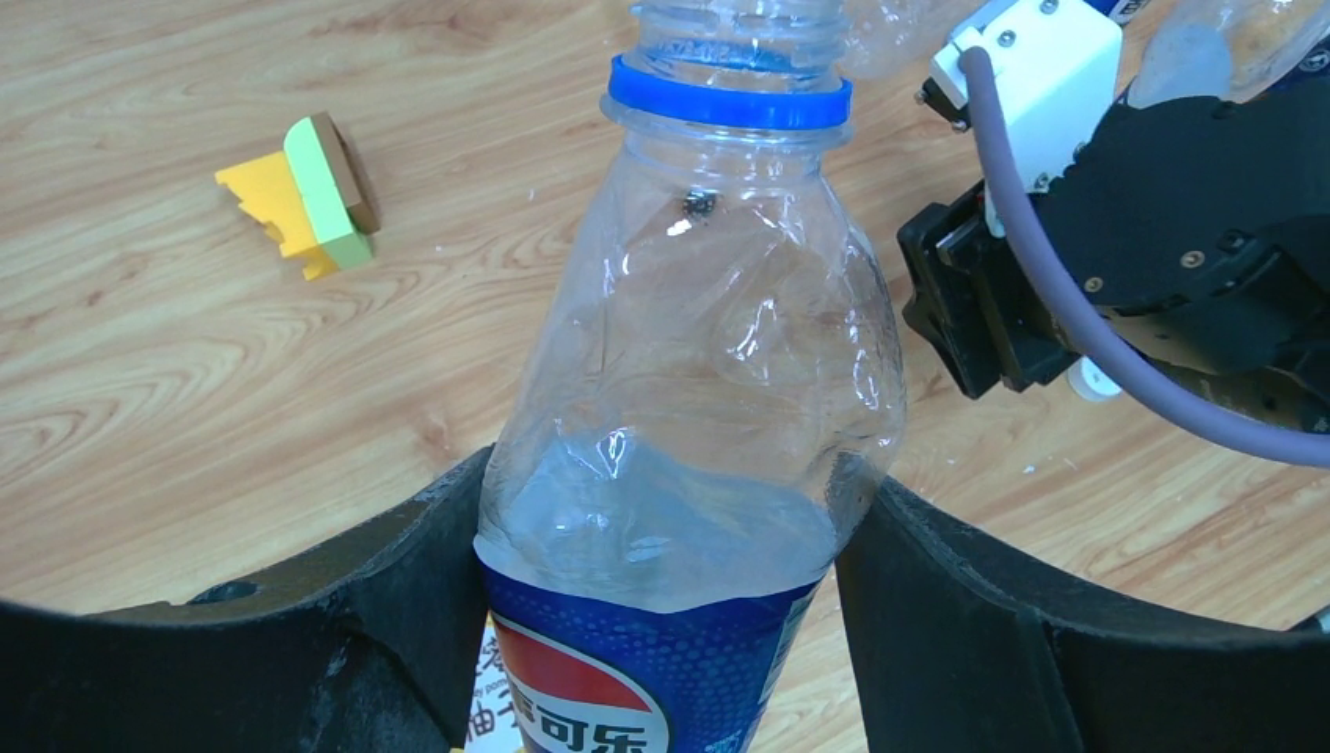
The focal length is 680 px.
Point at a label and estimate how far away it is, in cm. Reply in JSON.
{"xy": [634, 681], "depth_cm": 11.4}
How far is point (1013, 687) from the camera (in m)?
0.071
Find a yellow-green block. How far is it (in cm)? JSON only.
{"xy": [344, 242], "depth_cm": 36.8}
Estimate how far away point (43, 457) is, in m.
0.346
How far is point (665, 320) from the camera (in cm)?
9.8
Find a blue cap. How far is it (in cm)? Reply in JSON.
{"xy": [769, 110], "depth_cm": 8.4}
